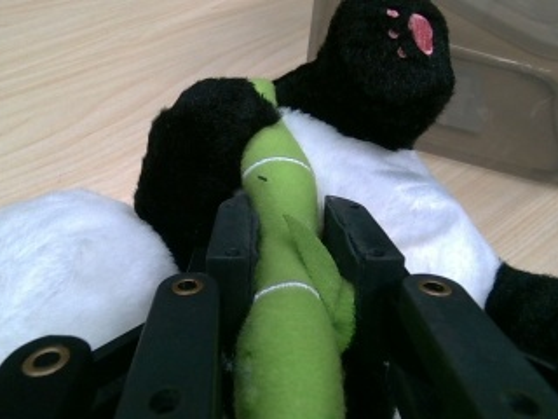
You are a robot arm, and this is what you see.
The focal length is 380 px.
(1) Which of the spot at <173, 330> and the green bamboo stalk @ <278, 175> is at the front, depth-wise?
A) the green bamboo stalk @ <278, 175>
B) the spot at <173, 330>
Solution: B
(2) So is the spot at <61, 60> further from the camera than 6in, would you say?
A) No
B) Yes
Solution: B
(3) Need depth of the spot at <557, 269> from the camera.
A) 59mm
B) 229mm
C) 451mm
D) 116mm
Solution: B
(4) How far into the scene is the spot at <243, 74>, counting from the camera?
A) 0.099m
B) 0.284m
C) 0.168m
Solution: B
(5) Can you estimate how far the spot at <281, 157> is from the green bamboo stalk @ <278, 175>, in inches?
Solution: 0.4in
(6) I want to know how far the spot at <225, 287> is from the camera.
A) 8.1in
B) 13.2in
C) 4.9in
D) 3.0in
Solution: D
